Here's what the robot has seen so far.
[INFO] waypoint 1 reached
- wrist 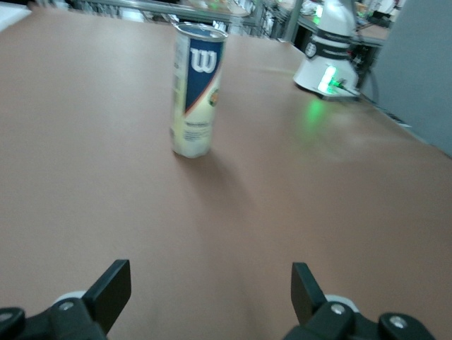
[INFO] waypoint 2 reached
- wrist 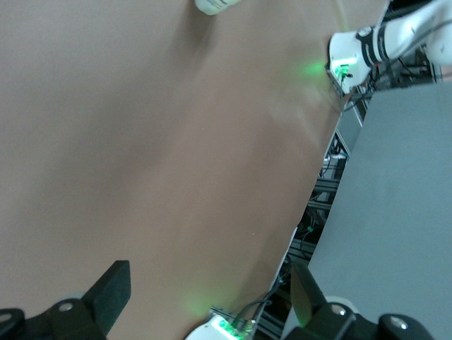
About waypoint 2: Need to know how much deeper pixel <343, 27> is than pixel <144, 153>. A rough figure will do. 505 mm
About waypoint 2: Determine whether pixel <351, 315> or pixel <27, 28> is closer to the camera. pixel <351, 315>
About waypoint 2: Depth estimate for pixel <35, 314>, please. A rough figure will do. 426 mm
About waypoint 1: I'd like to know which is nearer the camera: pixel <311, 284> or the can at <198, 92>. pixel <311, 284>
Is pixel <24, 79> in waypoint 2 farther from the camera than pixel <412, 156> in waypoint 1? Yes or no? no
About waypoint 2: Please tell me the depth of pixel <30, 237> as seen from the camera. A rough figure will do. 415 mm
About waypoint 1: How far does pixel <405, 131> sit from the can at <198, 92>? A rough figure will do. 671 mm
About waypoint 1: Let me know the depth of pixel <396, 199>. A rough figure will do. 514 mm
